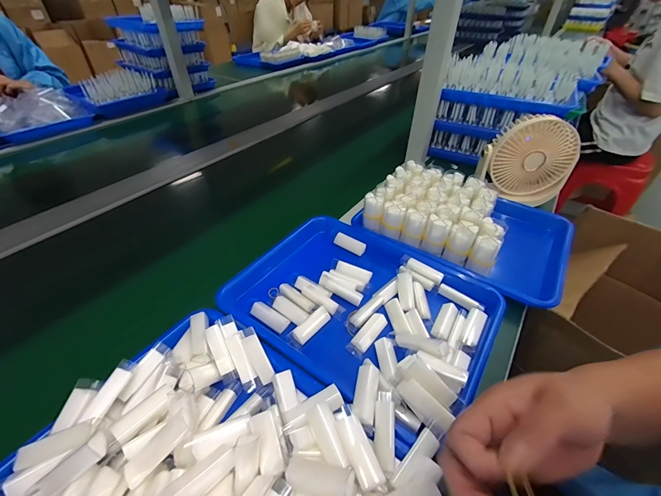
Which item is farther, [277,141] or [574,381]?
[277,141]

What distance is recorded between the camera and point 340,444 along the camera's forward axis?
0.26 meters

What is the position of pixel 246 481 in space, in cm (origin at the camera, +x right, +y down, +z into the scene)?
(-7.2, 19.8, 26.1)

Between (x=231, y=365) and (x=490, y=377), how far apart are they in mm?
329

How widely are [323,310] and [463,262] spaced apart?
24.0cm

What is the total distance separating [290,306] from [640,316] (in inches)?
37.68

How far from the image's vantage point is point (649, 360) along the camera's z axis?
0.26 m

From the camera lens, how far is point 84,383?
309 mm

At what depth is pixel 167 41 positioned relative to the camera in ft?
3.35

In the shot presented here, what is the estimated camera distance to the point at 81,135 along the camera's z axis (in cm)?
95.0

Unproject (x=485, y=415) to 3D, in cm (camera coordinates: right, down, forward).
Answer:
(10.0, 10.8, 19.9)

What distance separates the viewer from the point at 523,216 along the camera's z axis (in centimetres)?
58.7

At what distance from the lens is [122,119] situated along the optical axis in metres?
1.02

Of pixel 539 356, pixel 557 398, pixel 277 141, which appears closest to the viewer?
pixel 557 398

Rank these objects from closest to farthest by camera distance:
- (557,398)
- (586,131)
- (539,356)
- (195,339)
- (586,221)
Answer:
(557,398) → (195,339) → (539,356) → (586,221) → (586,131)

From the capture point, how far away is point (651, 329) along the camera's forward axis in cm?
81.2

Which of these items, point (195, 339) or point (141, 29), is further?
point (141, 29)

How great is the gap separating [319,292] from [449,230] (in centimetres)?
21.8

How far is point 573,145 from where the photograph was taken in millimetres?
564

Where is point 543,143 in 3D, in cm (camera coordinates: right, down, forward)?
(41.5, -20.4, 60.1)

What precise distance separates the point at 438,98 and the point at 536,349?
0.54 meters

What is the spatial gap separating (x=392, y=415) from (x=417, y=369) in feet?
0.18

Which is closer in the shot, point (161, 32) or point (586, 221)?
point (586, 221)
